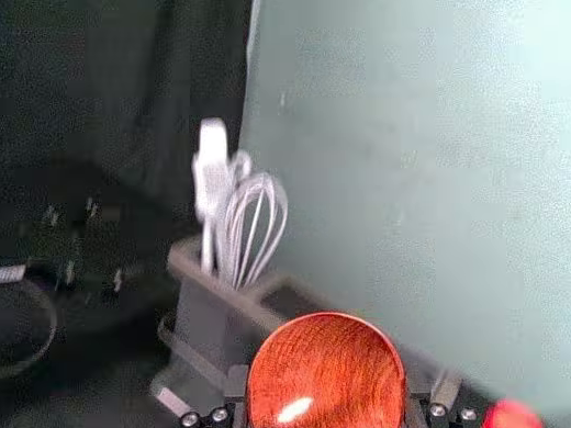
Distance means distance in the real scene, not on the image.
[INFO] the spot at pixel (393, 53) ↔ the spot at pixel (190, 93) distance: 0.419 m
[INFO] camera range to the spot at pixel (90, 44): 0.761 m
[INFO] the spot at pixel (190, 93) observed depth: 0.915 m
[INFO] which farther the spot at pixel (234, 56) or the spot at pixel (203, 370): The spot at pixel (234, 56)
[INFO] the spot at pixel (90, 44) → the spot at pixel (483, 100) length: 0.679 m
